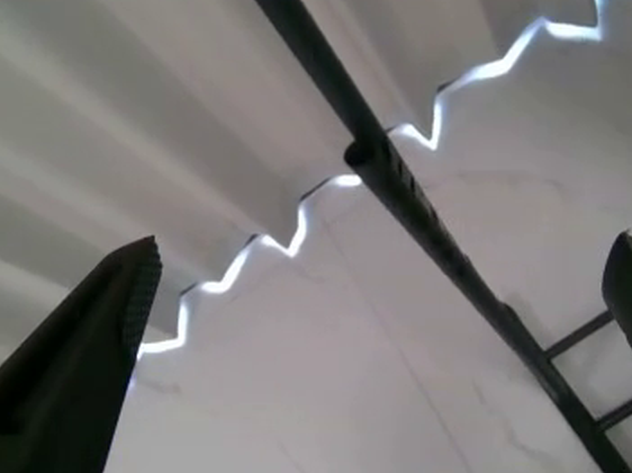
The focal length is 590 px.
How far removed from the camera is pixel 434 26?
1240 millimetres

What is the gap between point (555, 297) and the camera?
1052mm

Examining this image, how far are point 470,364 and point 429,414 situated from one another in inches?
4.82

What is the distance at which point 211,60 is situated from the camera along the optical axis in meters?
1.097

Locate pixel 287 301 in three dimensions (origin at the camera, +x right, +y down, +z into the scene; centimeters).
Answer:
(-6.6, 15.4, 136.0)

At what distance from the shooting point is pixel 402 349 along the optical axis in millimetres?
1158

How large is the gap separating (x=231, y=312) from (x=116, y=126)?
21.23 inches

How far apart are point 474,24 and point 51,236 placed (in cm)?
98.8

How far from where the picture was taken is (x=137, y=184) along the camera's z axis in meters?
1.200

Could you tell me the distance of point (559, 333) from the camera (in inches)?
40.12

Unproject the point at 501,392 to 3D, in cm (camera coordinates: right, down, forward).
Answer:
(33.3, 28.2, 101.8)

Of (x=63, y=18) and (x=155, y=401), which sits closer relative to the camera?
(x=63, y=18)

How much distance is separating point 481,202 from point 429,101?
10.83 inches

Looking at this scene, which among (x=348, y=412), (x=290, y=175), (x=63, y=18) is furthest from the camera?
(x=290, y=175)

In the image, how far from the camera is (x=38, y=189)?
1.115 metres

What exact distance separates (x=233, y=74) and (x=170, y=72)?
116mm

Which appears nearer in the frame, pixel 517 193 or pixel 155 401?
pixel 517 193

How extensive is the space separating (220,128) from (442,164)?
49.3cm

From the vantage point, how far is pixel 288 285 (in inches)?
54.26

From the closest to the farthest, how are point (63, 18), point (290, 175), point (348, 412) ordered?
point (63, 18) < point (348, 412) < point (290, 175)

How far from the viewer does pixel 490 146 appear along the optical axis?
1.271m

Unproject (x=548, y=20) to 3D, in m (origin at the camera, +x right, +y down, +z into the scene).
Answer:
(0.521, -0.483, 1.310)

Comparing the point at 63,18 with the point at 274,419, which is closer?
the point at 63,18
